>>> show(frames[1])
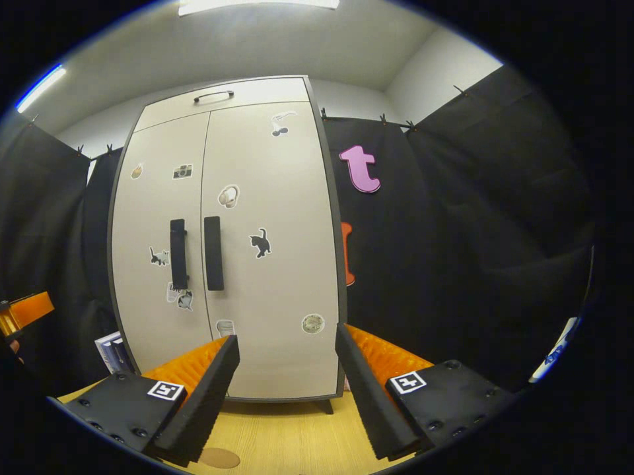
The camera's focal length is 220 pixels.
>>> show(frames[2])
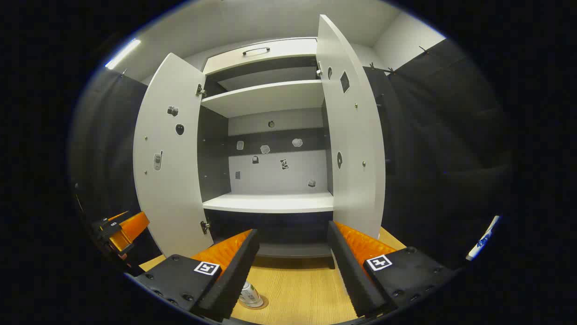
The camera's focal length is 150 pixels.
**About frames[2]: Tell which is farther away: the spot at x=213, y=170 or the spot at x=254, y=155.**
the spot at x=254, y=155

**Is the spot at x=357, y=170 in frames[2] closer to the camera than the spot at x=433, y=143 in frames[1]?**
yep

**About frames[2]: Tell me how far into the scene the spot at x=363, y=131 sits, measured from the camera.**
202 mm

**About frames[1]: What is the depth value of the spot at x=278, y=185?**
397 mm

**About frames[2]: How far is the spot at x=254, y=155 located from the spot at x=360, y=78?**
691 mm

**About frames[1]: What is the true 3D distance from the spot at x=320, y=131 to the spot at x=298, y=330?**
487 mm

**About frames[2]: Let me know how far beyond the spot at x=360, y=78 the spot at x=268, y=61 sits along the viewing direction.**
284 mm

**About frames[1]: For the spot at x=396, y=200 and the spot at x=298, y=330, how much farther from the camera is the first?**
632 mm

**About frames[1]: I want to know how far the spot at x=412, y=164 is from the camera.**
1060 mm

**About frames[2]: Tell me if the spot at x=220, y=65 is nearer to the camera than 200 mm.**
nope

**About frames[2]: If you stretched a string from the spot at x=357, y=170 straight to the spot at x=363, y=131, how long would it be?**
78 mm

